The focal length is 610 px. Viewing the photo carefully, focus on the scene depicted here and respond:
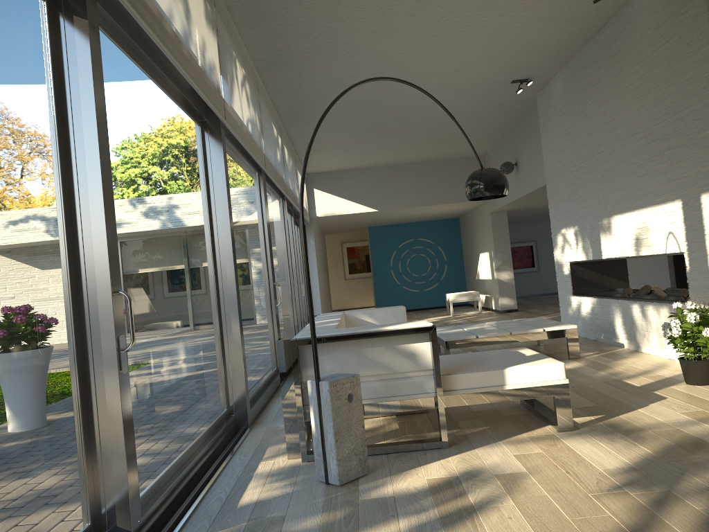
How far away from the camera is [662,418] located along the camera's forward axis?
3.38 m

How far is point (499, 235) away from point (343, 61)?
6.67 meters

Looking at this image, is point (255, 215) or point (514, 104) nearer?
point (255, 215)

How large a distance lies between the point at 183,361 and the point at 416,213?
33.8ft

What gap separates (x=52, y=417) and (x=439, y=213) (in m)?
12.1

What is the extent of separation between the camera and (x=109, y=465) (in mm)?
2239

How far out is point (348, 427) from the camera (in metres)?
2.84

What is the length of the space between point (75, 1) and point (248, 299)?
283cm

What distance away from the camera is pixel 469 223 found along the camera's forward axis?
554 inches

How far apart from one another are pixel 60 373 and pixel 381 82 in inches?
212

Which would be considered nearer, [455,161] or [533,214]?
[455,161]

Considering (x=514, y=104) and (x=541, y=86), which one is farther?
(x=514, y=104)

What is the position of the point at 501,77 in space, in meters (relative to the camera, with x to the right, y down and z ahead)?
(1.68, -2.06, 6.99)

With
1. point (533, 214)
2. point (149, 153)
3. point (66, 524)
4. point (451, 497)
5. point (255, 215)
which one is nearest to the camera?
point (66, 524)

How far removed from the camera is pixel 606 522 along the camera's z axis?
6.99ft

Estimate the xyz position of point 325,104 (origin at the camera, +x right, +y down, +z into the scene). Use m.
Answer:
(-0.35, -1.84, 7.36)

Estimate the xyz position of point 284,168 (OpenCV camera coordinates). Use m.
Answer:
(-0.91, -1.16, 7.94)

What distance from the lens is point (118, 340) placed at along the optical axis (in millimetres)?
2275

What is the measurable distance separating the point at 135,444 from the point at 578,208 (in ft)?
18.8

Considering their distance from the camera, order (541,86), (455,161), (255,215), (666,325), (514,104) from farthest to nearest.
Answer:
(455,161)
(514,104)
(541,86)
(255,215)
(666,325)

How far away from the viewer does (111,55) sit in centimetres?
262

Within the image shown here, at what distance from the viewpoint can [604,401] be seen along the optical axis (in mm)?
3894

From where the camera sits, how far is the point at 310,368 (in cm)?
331
